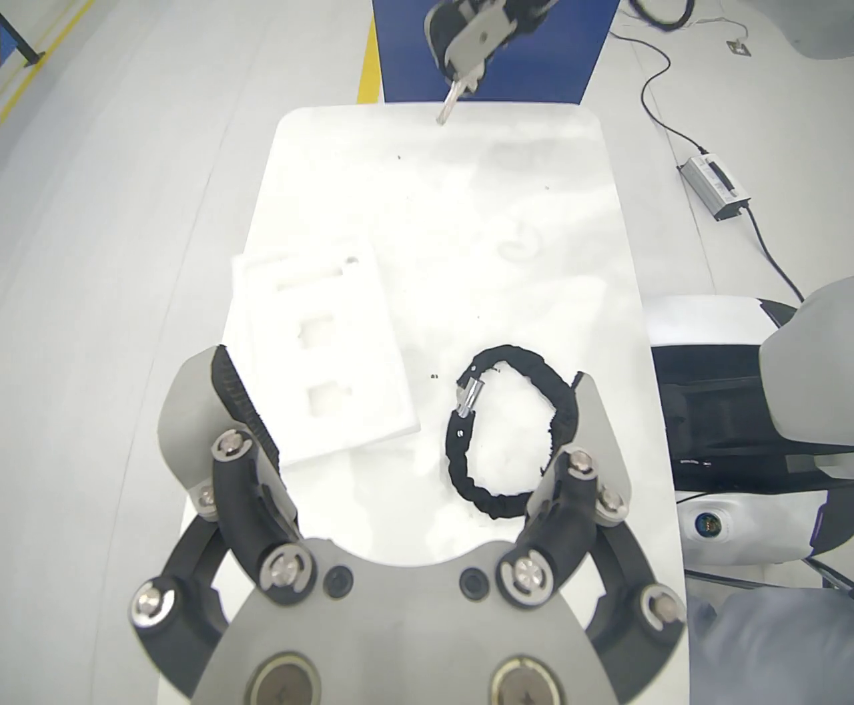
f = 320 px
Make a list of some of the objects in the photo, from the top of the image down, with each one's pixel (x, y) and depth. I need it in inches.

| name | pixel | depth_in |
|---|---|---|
| silver power adapter | [714, 184] | 45.1 |
| white foam tray | [327, 373] | 15.6 |
| black chain lock | [560, 394] | 15.3 |

